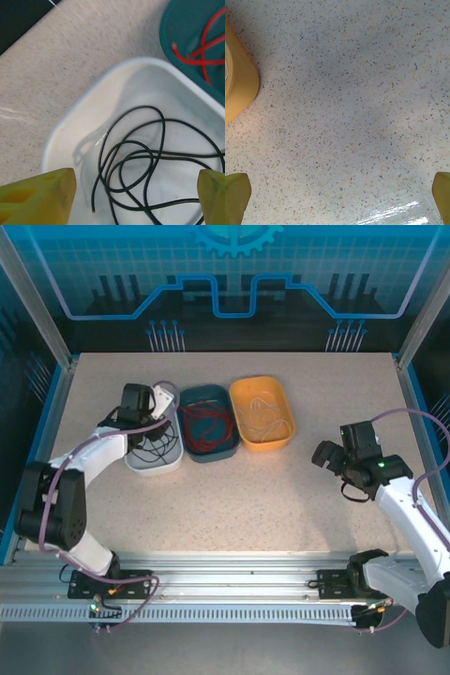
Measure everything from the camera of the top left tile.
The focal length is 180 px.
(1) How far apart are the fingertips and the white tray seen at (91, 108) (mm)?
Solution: 113 millimetres.
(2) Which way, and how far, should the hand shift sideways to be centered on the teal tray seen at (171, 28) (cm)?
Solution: Roughly 3 centimetres to the right.
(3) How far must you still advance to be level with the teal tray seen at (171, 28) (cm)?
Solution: 12 centimetres.
